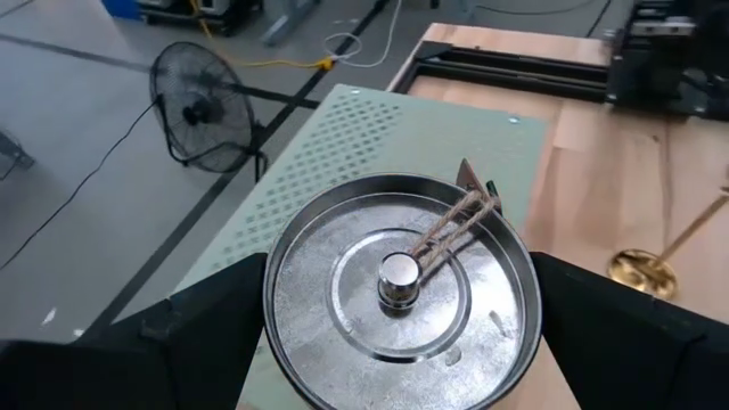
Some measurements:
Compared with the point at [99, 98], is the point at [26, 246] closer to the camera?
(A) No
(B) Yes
(B)
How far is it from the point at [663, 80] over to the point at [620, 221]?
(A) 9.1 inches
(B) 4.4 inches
(A)
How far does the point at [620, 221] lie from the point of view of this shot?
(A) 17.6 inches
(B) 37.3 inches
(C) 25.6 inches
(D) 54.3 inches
(A)
